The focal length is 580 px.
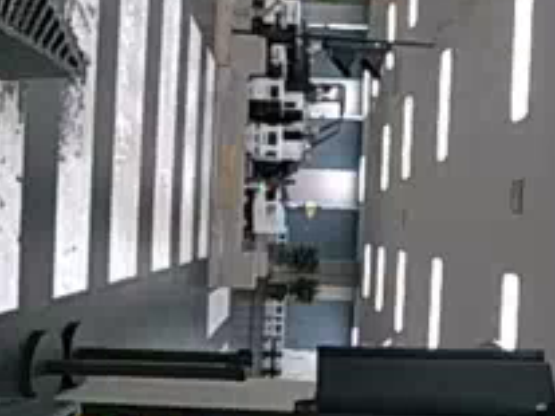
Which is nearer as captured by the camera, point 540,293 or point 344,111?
point 540,293

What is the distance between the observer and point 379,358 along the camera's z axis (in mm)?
1736

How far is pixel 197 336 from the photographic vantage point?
6.22 metres

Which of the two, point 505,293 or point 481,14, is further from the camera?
point 481,14

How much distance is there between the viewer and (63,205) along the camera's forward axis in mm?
2682

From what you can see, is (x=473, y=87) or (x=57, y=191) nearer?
(x=57, y=191)

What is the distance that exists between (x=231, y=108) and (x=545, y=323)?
479.0 centimetres

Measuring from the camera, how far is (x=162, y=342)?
15.328 ft

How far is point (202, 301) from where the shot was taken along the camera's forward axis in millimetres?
6546

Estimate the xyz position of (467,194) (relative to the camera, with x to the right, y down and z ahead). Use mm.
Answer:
(1896, -131, 5755)

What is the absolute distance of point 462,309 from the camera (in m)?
5.55

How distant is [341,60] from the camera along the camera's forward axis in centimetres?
709.2

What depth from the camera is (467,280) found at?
18.049ft

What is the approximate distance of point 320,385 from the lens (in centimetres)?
169.1

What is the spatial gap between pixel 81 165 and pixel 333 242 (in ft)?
32.38

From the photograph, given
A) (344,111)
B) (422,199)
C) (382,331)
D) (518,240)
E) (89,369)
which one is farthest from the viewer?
(344,111)

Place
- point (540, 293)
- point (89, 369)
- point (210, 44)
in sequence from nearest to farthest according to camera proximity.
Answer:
point (89, 369), point (540, 293), point (210, 44)

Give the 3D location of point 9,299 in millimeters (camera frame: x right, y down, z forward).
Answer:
(-1027, 351, 2222)

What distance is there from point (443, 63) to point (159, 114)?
3.91 meters

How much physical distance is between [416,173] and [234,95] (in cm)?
268.6

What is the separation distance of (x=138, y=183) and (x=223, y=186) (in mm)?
3512

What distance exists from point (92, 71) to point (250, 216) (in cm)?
666.6

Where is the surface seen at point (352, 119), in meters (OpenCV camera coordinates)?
(1.539, -1.803, 11.982)
